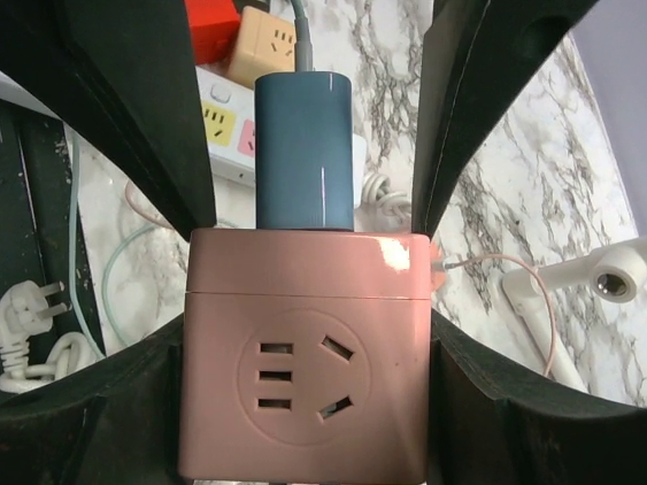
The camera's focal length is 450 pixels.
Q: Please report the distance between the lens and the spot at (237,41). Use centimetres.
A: 37.5
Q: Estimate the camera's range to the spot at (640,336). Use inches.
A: 23.7
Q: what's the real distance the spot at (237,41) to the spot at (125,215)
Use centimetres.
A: 16.8
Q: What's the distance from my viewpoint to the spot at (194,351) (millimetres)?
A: 104
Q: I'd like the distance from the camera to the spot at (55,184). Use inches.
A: 13.5
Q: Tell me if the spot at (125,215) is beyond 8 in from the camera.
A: yes
